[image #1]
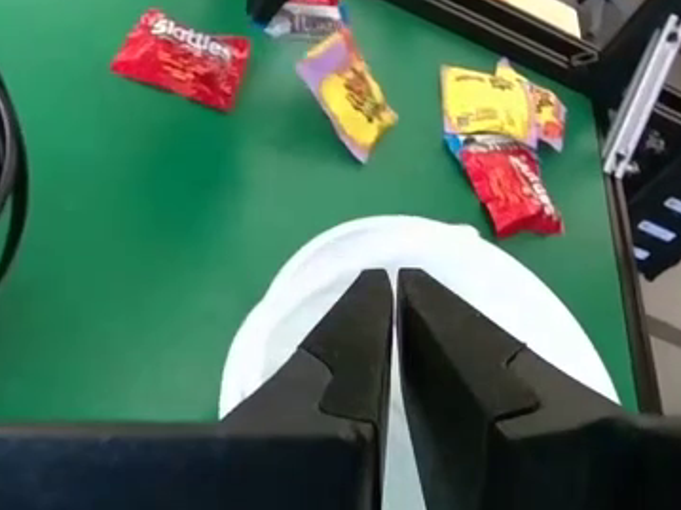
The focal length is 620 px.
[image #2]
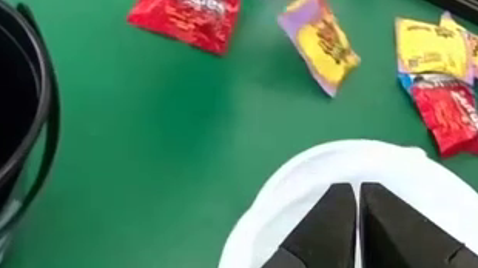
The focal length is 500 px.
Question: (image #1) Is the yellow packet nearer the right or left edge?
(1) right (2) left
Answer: (1)

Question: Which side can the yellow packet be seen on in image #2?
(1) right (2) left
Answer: (1)

